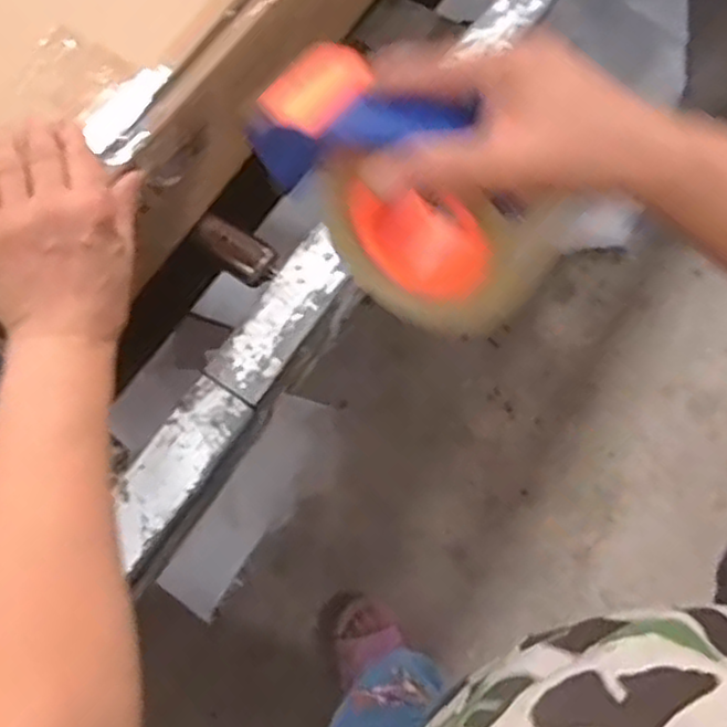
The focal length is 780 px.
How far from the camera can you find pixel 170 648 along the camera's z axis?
3.645ft

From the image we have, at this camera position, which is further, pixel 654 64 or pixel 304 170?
pixel 654 64

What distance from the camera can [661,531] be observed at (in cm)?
138.7

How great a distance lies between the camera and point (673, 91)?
157.9 cm

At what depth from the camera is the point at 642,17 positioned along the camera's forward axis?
5.041 ft

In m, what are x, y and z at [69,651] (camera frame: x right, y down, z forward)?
(-0.112, 0.106, 0.294)

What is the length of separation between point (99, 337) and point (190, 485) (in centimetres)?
18.9

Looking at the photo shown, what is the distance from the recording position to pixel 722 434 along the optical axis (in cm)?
146.3

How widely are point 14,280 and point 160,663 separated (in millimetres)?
858

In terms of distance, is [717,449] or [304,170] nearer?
[304,170]

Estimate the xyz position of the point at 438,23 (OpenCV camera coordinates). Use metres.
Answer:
(0.073, -0.346, 0.771)

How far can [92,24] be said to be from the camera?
460 millimetres

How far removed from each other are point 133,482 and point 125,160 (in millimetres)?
225

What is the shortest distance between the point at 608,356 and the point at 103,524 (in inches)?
49.90

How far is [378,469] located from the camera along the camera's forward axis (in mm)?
1338

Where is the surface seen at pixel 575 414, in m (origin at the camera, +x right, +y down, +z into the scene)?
(0.344, 0.074, 1.454)

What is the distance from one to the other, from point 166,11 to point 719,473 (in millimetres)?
1261

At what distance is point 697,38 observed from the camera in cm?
169.2

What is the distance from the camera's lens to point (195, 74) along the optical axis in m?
0.465

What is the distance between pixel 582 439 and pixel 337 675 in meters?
0.563
